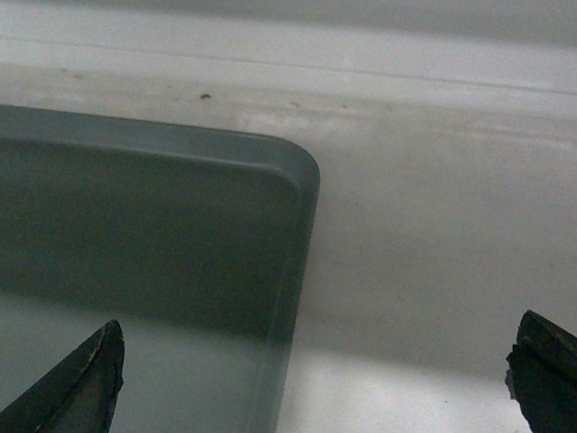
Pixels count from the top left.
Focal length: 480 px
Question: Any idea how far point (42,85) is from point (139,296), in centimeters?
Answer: 25 cm

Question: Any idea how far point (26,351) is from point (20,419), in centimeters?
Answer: 13 cm

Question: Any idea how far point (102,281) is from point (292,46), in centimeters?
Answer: 21 cm

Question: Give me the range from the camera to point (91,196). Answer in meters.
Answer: 0.25 m

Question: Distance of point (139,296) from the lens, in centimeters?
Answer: 20 cm

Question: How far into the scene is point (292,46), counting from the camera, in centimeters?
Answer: 34 cm

